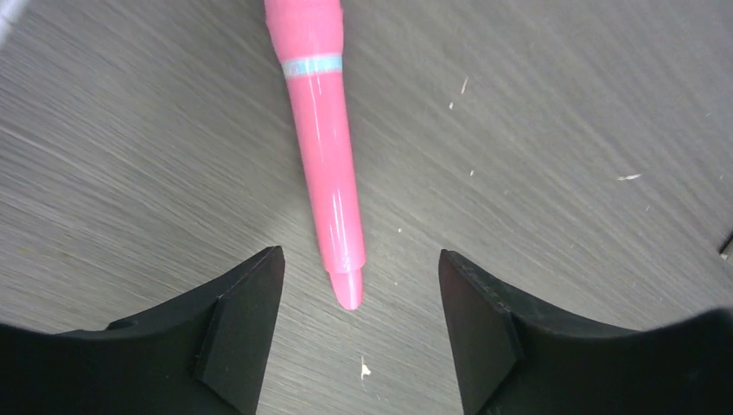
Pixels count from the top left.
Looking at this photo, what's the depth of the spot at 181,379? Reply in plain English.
Approximately 6.8 centimetres.

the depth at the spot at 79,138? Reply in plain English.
It's roughly 23.0 centimetres from the lens.

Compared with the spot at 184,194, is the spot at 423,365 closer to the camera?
Nope.

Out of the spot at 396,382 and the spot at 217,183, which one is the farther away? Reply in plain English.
I'd go with the spot at 396,382.

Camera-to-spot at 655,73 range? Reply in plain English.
31.8 centimetres.

